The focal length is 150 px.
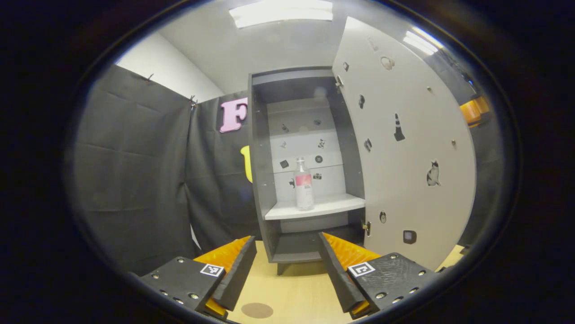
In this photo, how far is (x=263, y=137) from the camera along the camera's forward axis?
61.9 cm

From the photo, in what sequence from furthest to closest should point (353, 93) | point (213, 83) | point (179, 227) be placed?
point (213, 83), point (179, 227), point (353, 93)

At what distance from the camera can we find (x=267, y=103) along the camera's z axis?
79.9 cm

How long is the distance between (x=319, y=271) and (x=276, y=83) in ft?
3.17

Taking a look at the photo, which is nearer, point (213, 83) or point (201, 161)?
point (201, 161)

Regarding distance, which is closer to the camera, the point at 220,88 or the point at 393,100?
the point at 393,100

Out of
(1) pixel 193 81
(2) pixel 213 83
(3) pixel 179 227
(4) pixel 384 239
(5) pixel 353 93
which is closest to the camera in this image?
(4) pixel 384 239

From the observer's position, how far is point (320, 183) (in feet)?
2.37

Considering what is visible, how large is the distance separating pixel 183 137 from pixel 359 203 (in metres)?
1.36

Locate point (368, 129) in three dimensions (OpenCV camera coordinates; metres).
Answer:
(0.236, -0.114, 0.356)

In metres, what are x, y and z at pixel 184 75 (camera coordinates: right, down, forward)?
(-1.446, -1.420, 1.246)

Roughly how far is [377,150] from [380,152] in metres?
0.02

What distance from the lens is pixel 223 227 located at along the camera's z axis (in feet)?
3.12

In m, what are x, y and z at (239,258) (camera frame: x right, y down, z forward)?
(-0.040, 0.091, 0.093)

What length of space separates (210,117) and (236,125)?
305 mm

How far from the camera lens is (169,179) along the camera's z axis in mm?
807

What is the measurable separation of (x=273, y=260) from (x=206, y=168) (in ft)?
2.88

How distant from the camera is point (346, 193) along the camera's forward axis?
67.7cm

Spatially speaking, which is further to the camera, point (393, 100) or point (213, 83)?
point (213, 83)

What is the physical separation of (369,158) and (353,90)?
253 mm

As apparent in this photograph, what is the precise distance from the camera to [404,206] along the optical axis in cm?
21.5

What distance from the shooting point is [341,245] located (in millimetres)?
110

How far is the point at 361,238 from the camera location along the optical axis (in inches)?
19.04
